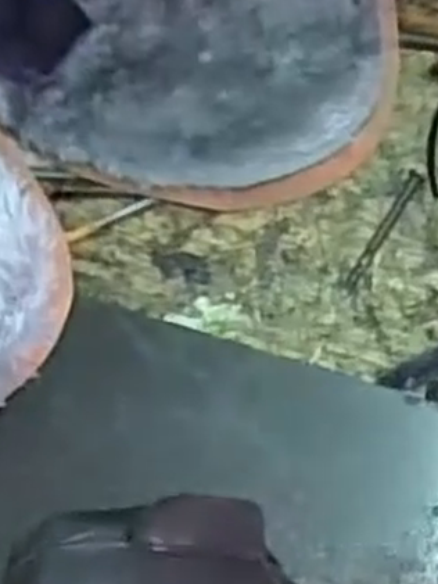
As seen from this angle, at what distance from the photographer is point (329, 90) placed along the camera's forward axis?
1.784 feet

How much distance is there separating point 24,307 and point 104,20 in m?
0.16

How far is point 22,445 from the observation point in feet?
1.50

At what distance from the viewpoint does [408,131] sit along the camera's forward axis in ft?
1.79

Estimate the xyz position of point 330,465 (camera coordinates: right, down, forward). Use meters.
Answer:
(0.050, 0.078, 0.454)

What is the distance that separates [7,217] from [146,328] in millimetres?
83

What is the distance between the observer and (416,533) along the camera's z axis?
0.44 meters

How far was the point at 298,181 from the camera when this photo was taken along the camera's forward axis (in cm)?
53.6

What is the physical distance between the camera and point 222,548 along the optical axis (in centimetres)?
35.8

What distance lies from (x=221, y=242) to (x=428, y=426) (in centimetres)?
14.7

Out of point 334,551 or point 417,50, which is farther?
point 417,50

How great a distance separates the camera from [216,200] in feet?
1.75

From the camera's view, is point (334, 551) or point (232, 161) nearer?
point (334, 551)

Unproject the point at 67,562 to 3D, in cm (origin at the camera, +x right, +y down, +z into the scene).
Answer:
(-5.0, 9.0, 33.7)

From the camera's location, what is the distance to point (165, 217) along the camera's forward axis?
541 mm

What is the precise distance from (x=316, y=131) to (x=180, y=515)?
24.8cm

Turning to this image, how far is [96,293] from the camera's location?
1.712 ft

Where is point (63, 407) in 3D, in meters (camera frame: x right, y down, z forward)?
(-0.070, 0.052, 0.465)

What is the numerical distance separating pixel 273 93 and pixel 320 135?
0.115ft

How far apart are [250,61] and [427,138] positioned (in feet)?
0.33
